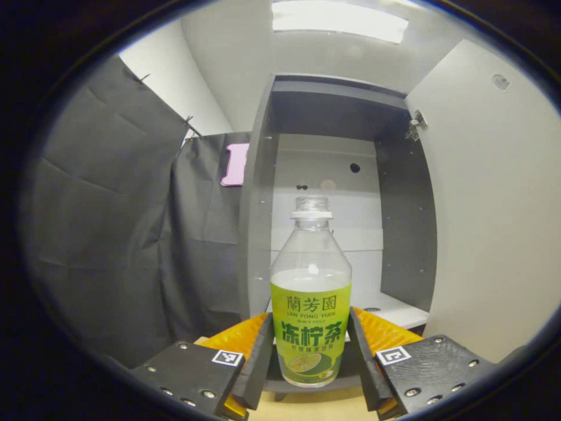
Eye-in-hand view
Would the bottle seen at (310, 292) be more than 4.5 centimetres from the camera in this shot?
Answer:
Yes
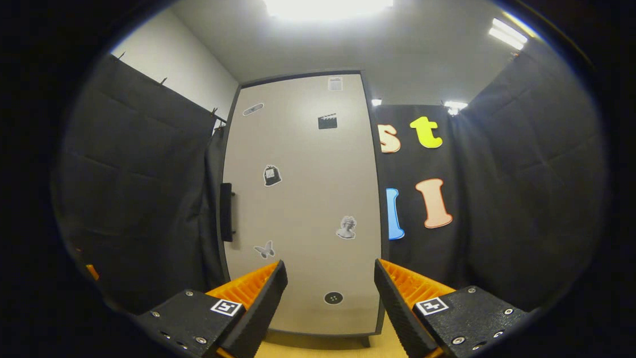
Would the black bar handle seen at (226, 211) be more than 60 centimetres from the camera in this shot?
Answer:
No
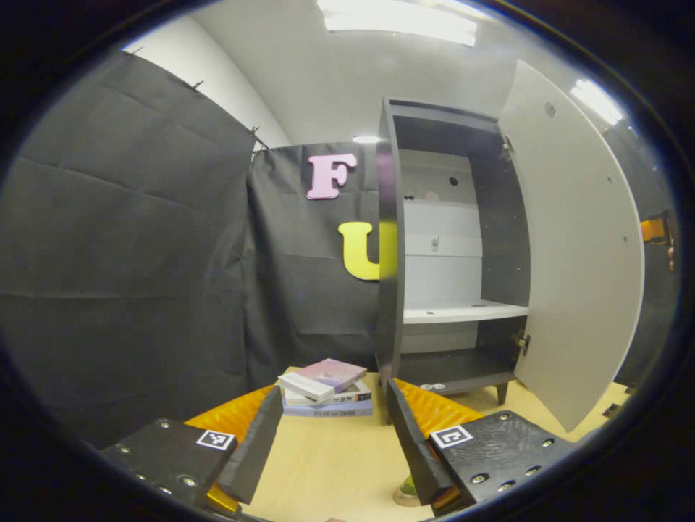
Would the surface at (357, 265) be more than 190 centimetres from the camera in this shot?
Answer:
No
